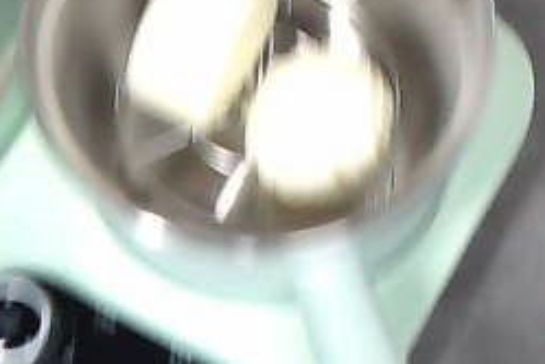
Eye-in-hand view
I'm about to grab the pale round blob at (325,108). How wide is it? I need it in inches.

2.0 inches

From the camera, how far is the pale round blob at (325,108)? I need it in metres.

0.338 metres

